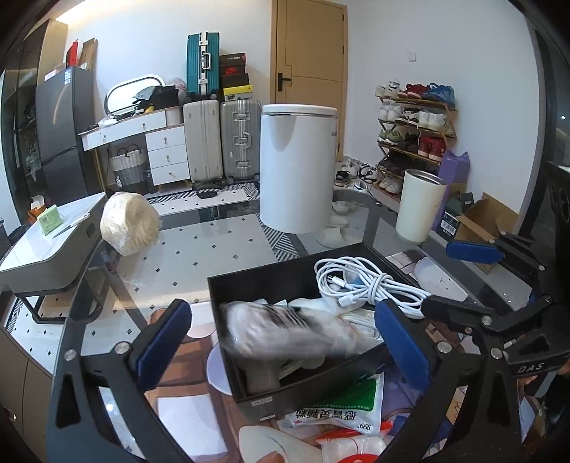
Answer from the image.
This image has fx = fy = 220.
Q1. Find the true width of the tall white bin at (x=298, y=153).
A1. That'd be about 130 mm.

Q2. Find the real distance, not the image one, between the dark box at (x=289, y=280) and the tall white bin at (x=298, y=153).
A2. Around 204 mm, point to point.

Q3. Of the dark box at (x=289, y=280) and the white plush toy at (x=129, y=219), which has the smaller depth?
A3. The dark box is in front.

